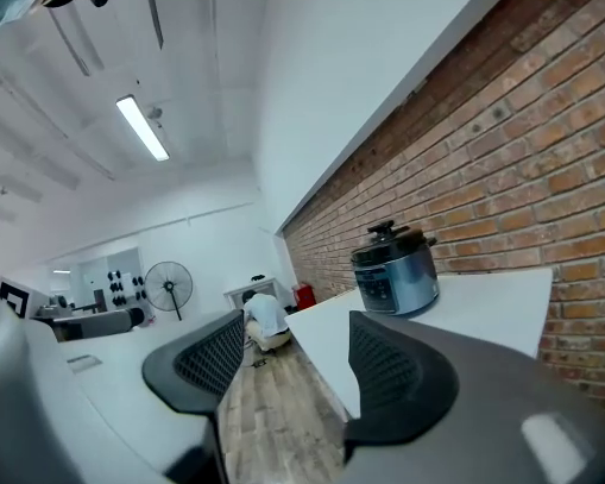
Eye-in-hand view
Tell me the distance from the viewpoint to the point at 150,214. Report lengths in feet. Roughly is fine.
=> 9 feet
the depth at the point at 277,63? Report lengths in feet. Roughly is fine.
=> 3 feet
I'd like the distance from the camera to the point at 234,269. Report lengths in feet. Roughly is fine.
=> 10 feet
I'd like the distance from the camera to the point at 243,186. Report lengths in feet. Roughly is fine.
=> 10 feet
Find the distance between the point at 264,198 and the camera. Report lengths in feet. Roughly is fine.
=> 10 feet
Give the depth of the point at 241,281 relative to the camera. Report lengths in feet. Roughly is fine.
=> 10 feet
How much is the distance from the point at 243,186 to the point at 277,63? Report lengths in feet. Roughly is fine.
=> 8 feet
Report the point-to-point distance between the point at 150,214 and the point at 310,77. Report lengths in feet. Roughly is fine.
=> 11 feet
